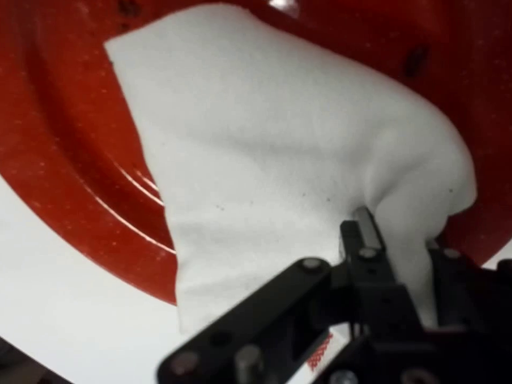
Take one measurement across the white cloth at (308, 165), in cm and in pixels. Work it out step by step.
True span ~ 13.6 cm
Opposite edges: (165, 204), (452, 127)
Span in pixels = sqrt((452 - 165)**2 + (204 - 127)**2) = 297 px
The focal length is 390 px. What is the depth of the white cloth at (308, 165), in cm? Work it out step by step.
Depth = focal length * true span / span in pixels = 390 * 13.6 / 297 = 17.9 cm
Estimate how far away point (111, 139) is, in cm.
19.8
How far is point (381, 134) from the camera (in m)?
0.154
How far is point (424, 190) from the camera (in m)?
0.144
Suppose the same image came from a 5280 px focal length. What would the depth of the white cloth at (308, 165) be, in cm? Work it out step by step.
Depth = focal length * true span / span in pixels = 5280 * 13.6 / 297 = 241.8 cm
